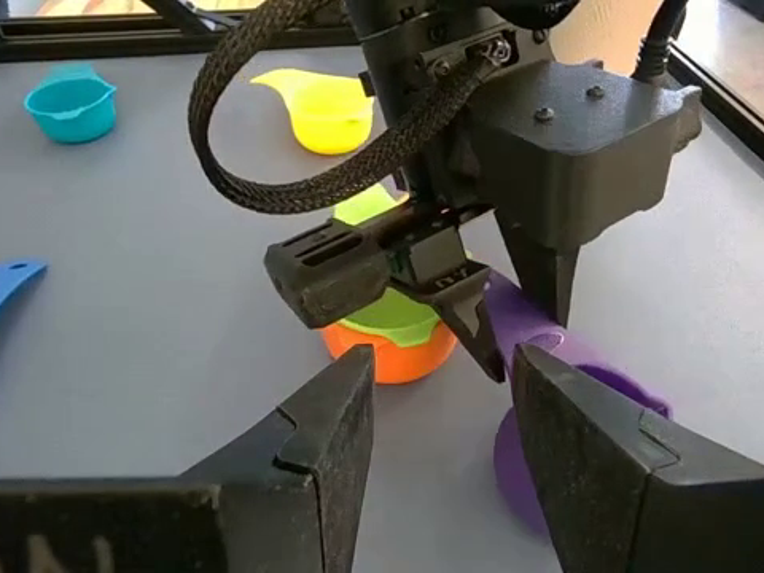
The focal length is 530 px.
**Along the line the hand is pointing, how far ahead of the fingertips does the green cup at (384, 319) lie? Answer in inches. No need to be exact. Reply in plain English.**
Something like 5 inches.

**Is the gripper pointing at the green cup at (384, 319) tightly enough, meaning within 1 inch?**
no

